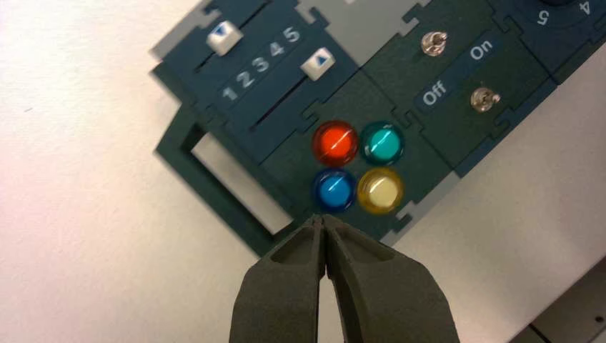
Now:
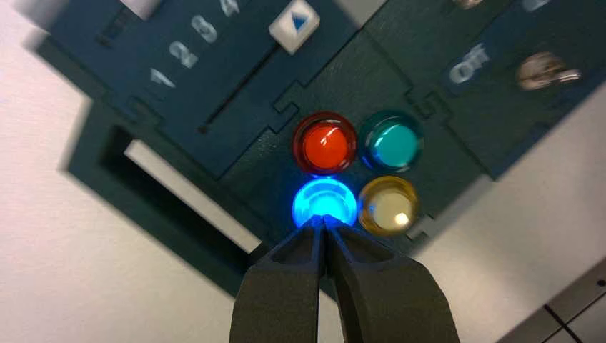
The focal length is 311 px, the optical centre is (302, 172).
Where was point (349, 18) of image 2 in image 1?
[353, 60]
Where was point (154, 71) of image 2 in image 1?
[225, 91]
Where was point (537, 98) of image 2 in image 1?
[485, 118]
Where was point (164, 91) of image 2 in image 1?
[230, 103]
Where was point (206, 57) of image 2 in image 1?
[260, 82]
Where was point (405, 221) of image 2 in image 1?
[394, 203]
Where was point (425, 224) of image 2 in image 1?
[409, 208]
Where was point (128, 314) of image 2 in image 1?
[162, 301]
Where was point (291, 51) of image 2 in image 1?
[315, 79]
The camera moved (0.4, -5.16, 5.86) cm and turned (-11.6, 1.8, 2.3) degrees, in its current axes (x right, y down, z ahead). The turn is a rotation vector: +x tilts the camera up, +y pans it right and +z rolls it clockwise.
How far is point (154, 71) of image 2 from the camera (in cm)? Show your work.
Match in image 1: (225, 91)
Lens distortion: small
Without the rotation = (225, 91) rotated by (11.6, -1.8, -2.3) degrees = (203, 22)
Shift in x = 203 − 154 = 49 px
Pixels from centre = 203 − 302 = -99 px
Depth = (focal length × move right − pixels from centre × move ahead) / shift = (311 × 0.4 − (-99) × 5.86) / 49 = (124.4 − (-580.14)) / 49 = 704.54 / 49 = 14.4 cm
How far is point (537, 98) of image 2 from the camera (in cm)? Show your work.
Match in image 1: (485, 118)
Lens distortion: small
Without the rotation = (485, 118) rotated by (11.6, -1.8, -2.3) degrees = (479, 44)
Shift in x = 479 − 537 = -58 px
Pixels from centre = 479 − 302 = 177 px
Depth = (focal length × move right − pixels from centre × move ahead) / shift = (311 × 0.4 − 177 × 5.86) / (-58) = (124.4 − 1037.22) / (-58) = -912.82 / (-58) = 15.7 cm
